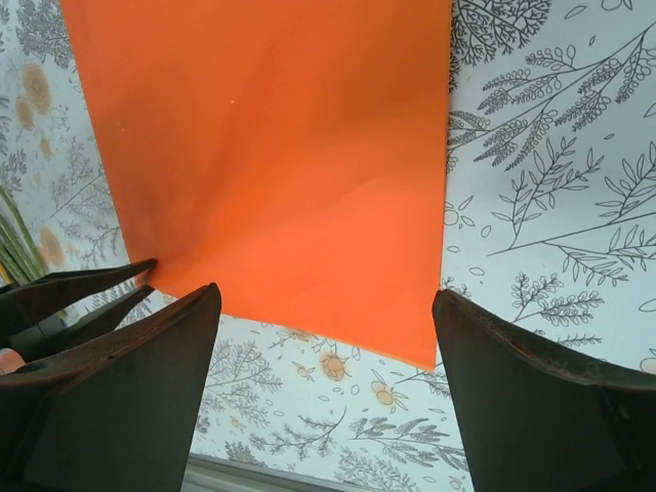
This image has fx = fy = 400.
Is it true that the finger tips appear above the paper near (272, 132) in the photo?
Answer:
No.
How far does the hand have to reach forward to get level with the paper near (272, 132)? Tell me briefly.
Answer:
For the fingertips to be even with the paper near (272, 132), the arm must advance 115mm.
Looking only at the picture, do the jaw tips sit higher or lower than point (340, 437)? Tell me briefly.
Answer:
In the picture, the jaw tips appear higher than point (340, 437).
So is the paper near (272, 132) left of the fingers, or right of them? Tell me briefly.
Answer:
Relative to the end effector, the paper near (272, 132) falls on the left.
